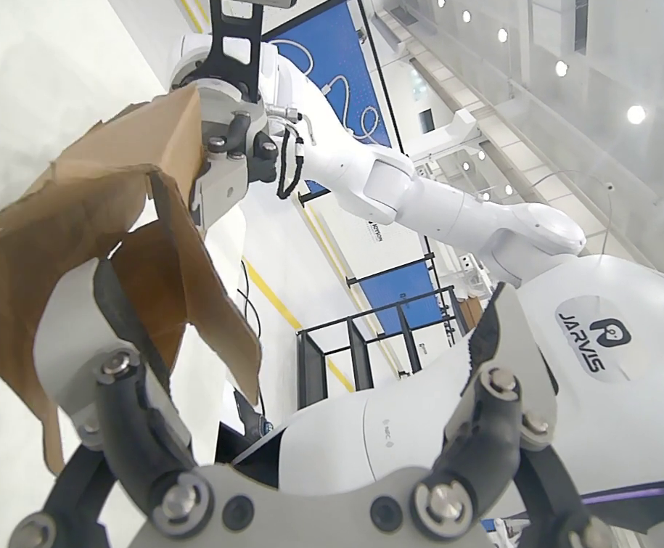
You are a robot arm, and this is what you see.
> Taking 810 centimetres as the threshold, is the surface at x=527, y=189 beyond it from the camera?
No.
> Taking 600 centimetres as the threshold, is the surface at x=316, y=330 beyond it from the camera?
No.
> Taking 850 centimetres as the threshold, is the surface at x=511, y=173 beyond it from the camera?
No.
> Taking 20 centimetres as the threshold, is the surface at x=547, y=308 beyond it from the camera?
Yes.
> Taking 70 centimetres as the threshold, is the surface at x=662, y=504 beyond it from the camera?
No.
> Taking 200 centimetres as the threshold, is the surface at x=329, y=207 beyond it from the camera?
Yes.
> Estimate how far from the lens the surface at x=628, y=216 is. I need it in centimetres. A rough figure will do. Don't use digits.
Three hundred seventy-eight centimetres.
